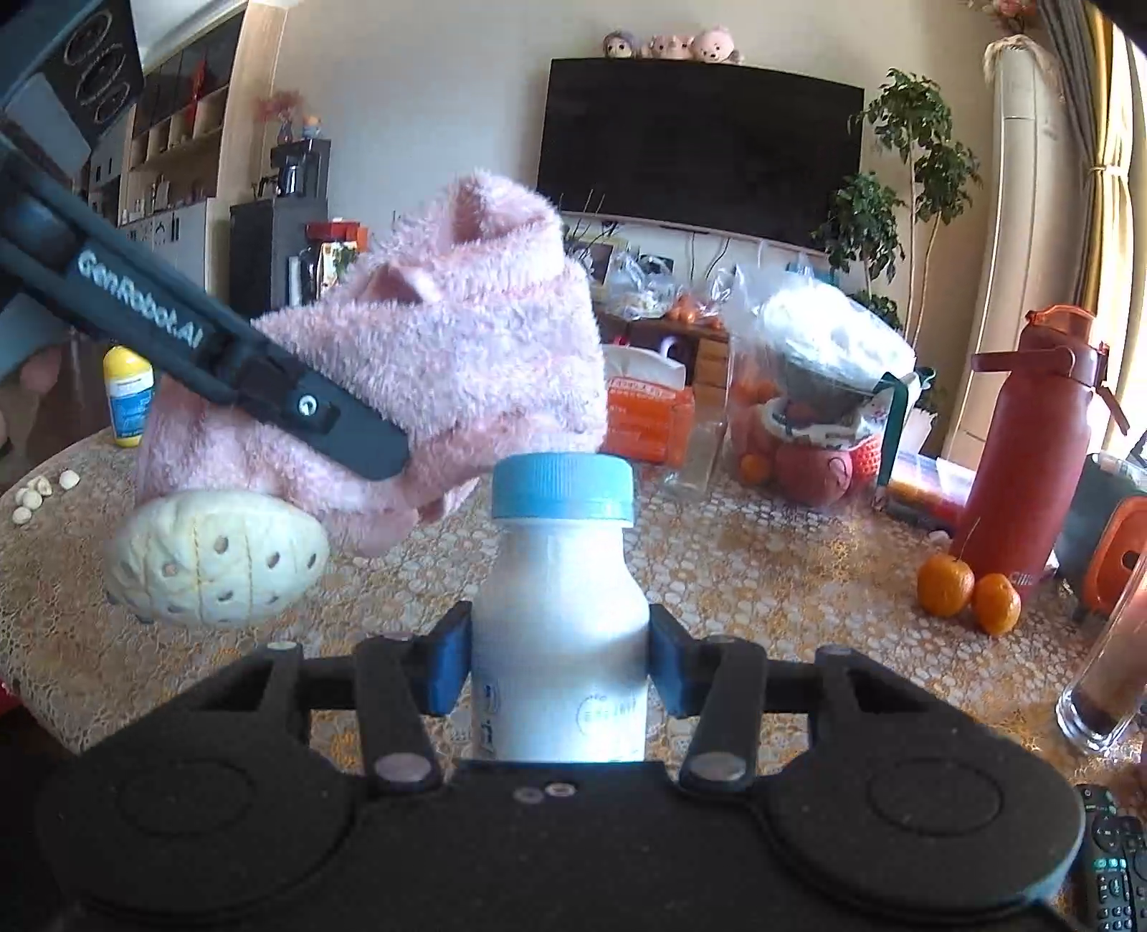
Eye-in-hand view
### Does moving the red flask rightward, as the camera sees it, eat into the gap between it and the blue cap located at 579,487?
no

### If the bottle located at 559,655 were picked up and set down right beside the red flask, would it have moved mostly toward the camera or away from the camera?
away from the camera

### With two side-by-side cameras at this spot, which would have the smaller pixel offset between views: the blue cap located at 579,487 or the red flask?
the red flask

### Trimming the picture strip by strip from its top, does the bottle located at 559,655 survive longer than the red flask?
yes

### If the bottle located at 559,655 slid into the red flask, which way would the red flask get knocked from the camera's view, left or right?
right

